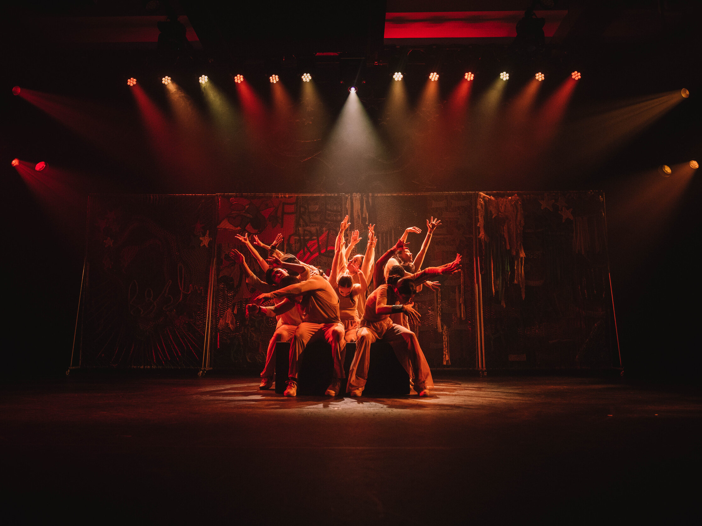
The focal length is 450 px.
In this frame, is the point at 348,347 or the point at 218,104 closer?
the point at 348,347

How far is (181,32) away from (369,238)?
356 cm

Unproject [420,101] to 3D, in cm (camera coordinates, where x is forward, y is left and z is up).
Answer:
(686, -107, 248)

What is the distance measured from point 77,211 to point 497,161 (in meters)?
6.72

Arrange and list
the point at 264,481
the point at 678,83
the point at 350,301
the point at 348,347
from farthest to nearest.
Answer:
1. the point at 678,83
2. the point at 350,301
3. the point at 348,347
4. the point at 264,481

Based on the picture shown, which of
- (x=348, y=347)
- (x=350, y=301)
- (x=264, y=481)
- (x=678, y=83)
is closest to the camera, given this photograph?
(x=264, y=481)

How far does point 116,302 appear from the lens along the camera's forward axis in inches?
255

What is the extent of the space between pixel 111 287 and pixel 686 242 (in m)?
8.44

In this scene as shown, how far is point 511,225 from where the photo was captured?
6529mm

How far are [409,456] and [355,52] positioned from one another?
18.0 ft

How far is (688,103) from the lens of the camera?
6521 mm

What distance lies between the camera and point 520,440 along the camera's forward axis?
2420mm

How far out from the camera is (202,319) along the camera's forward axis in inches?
252

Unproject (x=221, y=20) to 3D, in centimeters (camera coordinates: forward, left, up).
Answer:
(529, 154, 287)

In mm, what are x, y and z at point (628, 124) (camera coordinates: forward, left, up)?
(6763, -4228, 2109)

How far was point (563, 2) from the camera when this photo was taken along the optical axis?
5862 mm

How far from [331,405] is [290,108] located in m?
4.87

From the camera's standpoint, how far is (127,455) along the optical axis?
7.02 feet

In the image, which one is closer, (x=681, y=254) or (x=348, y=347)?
(x=348, y=347)

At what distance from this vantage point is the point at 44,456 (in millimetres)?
2128

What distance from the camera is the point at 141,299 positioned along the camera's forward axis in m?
6.46

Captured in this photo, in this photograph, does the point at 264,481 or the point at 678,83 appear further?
the point at 678,83

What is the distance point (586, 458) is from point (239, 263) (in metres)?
4.69
